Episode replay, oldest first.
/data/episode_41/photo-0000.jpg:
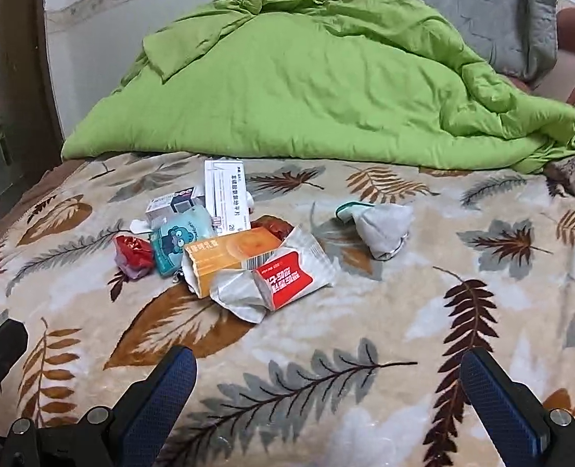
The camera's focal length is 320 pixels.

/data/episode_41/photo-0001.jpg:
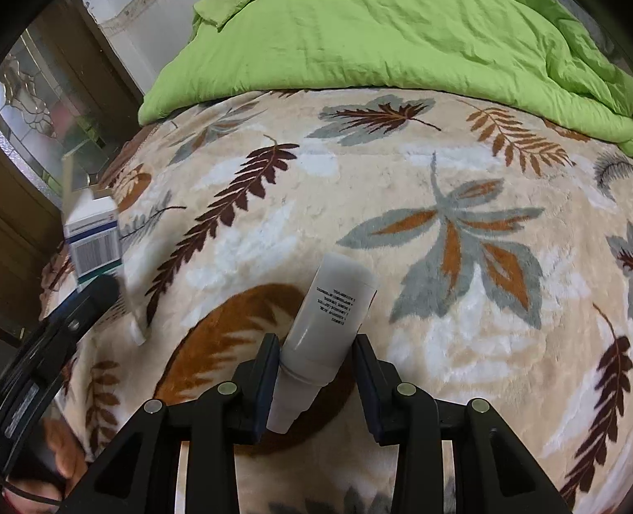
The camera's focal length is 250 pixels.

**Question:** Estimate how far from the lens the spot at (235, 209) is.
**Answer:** approximately 22.7 cm

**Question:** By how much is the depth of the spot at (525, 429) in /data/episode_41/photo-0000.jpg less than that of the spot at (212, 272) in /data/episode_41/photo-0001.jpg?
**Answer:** 14.0 cm

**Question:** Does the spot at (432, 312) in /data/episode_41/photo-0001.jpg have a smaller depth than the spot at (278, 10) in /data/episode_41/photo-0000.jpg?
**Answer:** yep

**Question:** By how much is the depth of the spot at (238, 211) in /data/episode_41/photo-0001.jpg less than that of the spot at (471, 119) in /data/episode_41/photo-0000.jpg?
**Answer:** 35.7 cm

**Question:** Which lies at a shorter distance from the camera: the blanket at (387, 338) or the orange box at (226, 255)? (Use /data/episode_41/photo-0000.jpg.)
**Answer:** the blanket

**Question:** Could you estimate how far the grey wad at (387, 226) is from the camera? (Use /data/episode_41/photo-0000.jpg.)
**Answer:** approximately 33.7 cm

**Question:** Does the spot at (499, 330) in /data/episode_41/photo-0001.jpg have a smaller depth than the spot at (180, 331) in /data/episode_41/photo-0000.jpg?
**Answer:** yep

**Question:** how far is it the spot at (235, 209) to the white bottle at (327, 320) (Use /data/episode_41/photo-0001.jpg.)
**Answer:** approximately 16.4 cm

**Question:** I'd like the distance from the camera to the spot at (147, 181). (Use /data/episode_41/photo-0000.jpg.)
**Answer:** approximately 54.9 cm

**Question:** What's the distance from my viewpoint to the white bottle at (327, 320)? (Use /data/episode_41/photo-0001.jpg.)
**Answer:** approximately 10.4 cm

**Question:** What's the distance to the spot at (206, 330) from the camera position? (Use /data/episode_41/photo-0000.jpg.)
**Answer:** approximately 27.8 cm

